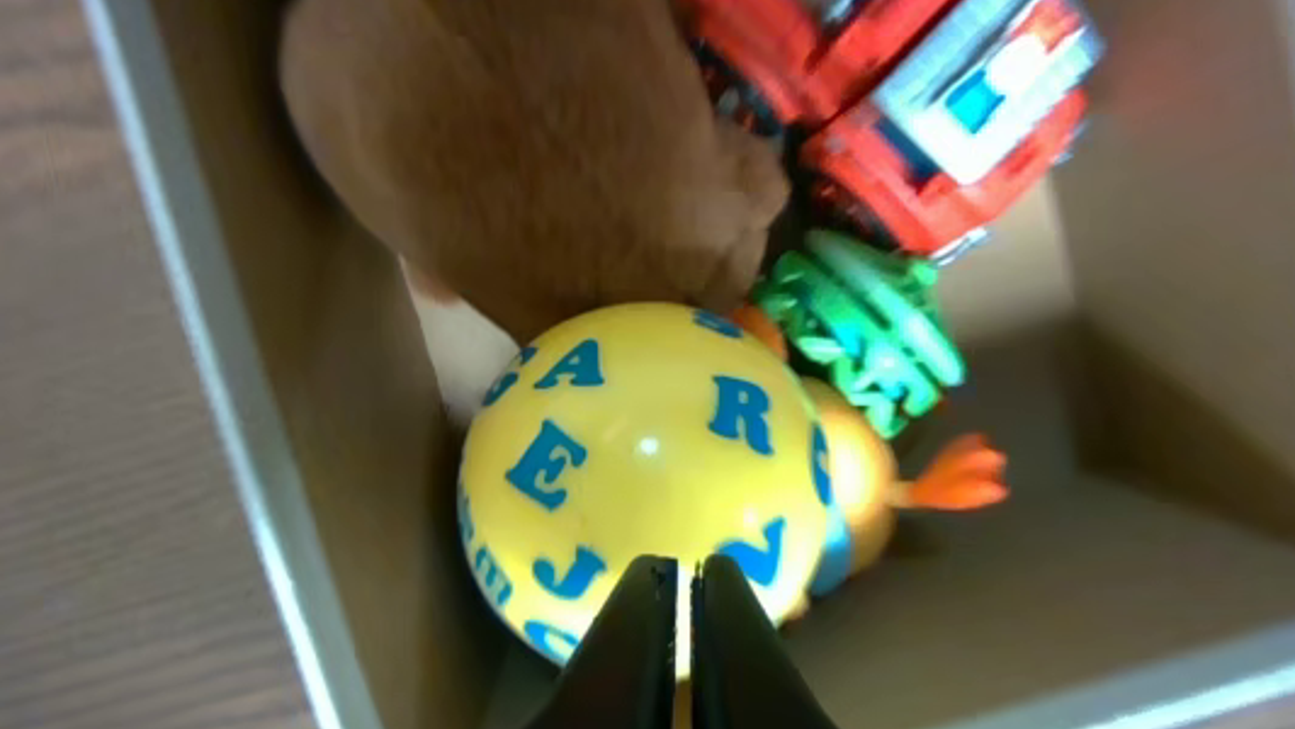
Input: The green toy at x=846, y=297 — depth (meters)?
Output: roughly 0.173 meters
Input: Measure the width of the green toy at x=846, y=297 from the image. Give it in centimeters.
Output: roughly 4.6 centimeters
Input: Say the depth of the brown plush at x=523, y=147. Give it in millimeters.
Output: roughly 136 millimeters
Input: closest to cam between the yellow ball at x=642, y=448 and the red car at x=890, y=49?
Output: the yellow ball
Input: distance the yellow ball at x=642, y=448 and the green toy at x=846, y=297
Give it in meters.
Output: roughly 0.071 meters
